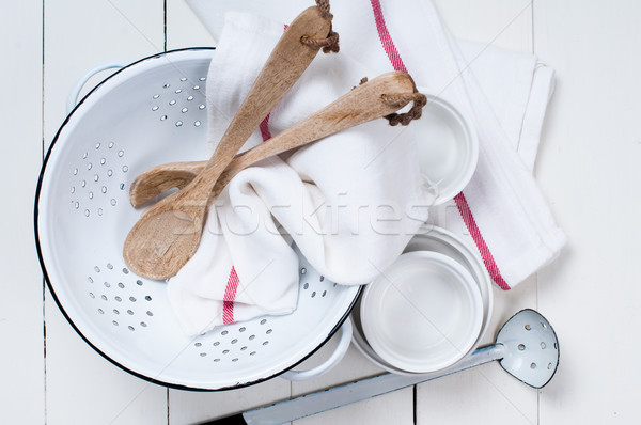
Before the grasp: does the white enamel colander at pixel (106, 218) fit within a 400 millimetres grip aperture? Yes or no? yes
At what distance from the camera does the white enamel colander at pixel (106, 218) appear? 0.701 metres, roughly.
